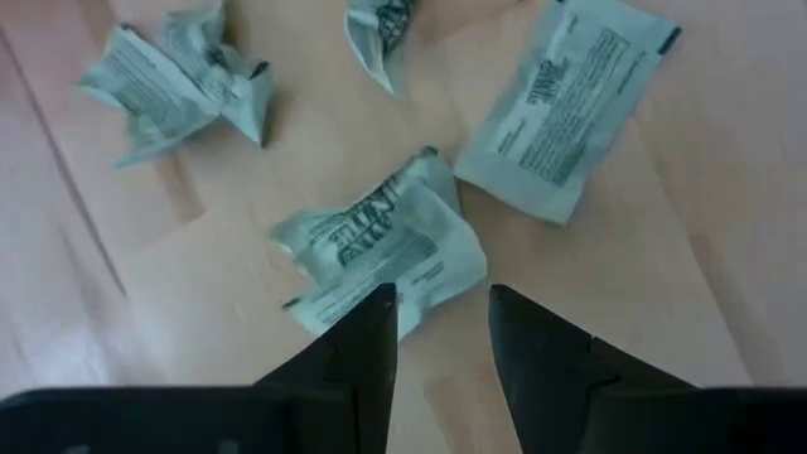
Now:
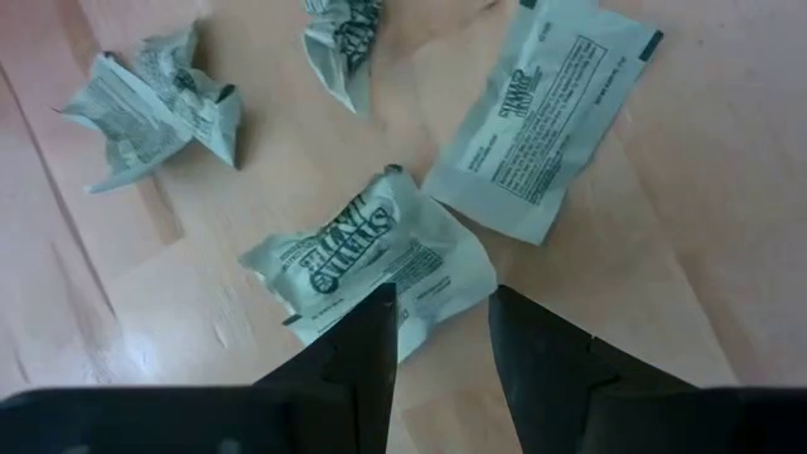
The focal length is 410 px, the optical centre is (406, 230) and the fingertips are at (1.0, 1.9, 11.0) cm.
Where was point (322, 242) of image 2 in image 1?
[354, 218]
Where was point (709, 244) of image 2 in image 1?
[715, 228]
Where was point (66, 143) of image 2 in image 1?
[77, 116]
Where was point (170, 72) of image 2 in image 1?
[201, 47]
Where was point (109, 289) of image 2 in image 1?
[119, 268]
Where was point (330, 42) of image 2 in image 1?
[376, 23]
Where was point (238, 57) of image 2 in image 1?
[269, 34]
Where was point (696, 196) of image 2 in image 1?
[705, 183]
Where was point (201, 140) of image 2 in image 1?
[228, 117]
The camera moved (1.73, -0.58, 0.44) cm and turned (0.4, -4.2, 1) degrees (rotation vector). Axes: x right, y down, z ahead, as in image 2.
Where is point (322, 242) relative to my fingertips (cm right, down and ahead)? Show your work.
Same point in image 1: (354, 218)
Lens distortion: small
With the camera's turn undone = (354, 218) rotated by (-0.4, 4.2, -1) degrees = (384, 222)
Disparity in x = 384 - 322 = 62 px
Pixels from centre = 384 - 406 = -22 px
Depth = (focal length · move right - pixels from centre · move ahead) / disparity = (410 · 1.73 - (-22) · 0.44) / 62 = (709.3 - (-9.68)) / 62 = 718.98 / 62 = 11.6 cm
Right of the camera = (x - centre x) · depth / focal length = (322 - 406) · 11.6 / 410 = -2.4 cm
Down from the camera = (y - centre y) · depth / focal length = (242 - 230) · 11.6 / 410 = 0.3 cm
From the fingertips = (right, down, depth) - fingertips = (-2.4, 0.3, 11.6) - (1.0, 1.9, 11.0) = (-3.4, -1.6, 0.6) cm
Between the fingers? maybe
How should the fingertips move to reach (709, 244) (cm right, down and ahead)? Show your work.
Same point in image 1: (715, 228)
Lens distortion: small
With the camera's turn undone = (715, 228) rotated by (-0.4, 4.2, -1) degrees = (765, 225)
Disparity in x = 765 - 709 = 56 px
Pixels from centre = 765 - 406 = 359 px
Depth = (focal length · move right - pixels from centre · move ahead) / disparity = (410 · 1.73 - 359 · 0.44) / 56 = (709.3 - 157.96) / 56 = 551.34 / 56 = 9.8 cm
Right of the camera = (x - centre x) · depth / focal length = (709 - 406) · 9.8 / 410 = 7.2 cm
Down from the camera = (y - centre y) · depth / focal length = (244 - 230) · 9.8 / 410 = 0.3 cm
From the fingertips = (right, down, depth) - fingertips = (7.2, 0.3, 9.8) - (1.0, 1.9, 11.0) = (6.2, -1.6, -1.2) cm
Between the fingers? no
